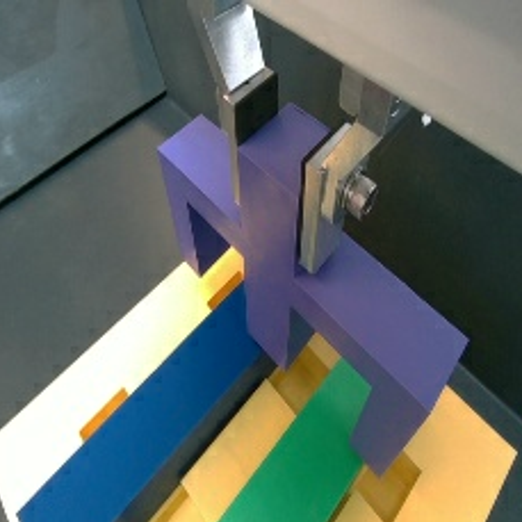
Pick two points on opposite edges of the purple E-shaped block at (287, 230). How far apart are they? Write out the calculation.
Physical size ≈ 15.7 cm
Endpoints: (193, 121), (434, 400)
Apparent size = √((434 − 193)² + (400 − 121)²) = 369 px
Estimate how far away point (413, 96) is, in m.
0.071
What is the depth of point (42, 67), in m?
0.399
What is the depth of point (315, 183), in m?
0.113
